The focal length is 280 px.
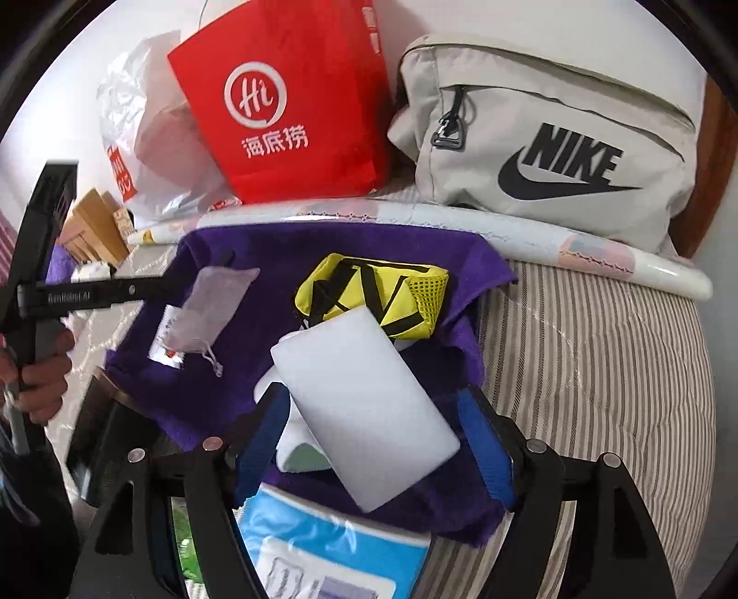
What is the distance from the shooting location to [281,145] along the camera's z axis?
10.82 inches

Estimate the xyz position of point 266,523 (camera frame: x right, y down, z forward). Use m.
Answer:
(-0.051, 0.099, 0.100)

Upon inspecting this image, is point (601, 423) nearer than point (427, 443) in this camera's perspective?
No

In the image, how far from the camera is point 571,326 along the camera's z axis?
0.632ft

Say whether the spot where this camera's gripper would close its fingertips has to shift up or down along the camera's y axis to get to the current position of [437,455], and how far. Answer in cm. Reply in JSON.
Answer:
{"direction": "down", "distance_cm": 2.3}

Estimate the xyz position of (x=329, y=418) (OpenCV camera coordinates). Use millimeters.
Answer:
(-20, 45, 116)

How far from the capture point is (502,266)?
0.194m

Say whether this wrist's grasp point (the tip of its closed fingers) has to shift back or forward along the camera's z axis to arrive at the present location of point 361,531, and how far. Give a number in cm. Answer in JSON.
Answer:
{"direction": "back", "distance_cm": 3.4}

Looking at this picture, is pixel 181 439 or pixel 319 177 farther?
pixel 319 177

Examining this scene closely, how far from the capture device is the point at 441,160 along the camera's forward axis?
0.227 meters

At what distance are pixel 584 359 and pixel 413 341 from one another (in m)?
0.139

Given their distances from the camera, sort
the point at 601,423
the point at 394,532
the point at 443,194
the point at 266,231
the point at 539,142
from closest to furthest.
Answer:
1. the point at 394,532
2. the point at 601,423
3. the point at 539,142
4. the point at 443,194
5. the point at 266,231

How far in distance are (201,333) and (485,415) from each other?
0.770 ft

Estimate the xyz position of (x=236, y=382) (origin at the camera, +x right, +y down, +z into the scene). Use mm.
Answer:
(-112, 56, 205)

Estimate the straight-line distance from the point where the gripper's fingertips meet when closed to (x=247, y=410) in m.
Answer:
0.118

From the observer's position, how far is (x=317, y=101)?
0.728 feet

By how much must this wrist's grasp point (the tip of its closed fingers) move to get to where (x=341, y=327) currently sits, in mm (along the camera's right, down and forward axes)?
(-17, -30, 8)

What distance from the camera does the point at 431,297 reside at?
18.8cm

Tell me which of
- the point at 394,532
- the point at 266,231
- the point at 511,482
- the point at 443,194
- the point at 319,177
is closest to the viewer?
the point at 511,482

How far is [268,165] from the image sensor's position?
0.304 meters

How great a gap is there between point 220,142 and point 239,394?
31.7cm

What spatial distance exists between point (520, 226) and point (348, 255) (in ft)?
0.502

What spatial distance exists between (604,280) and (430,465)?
24.5 centimetres

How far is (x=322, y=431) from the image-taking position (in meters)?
0.114

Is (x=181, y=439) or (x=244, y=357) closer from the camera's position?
(x=181, y=439)

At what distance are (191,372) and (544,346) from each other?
11.86 inches

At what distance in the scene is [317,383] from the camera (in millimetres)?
123
